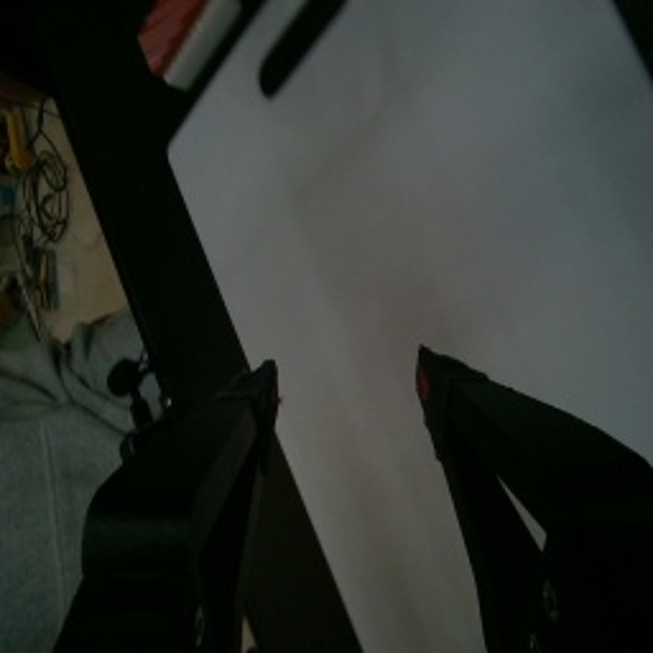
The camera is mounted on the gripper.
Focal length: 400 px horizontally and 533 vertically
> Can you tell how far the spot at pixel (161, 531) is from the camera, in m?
0.070
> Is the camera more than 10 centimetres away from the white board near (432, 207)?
Yep
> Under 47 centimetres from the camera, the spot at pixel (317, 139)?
Yep
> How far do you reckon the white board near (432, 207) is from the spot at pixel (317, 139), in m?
0.088
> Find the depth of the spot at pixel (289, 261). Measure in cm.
29.2
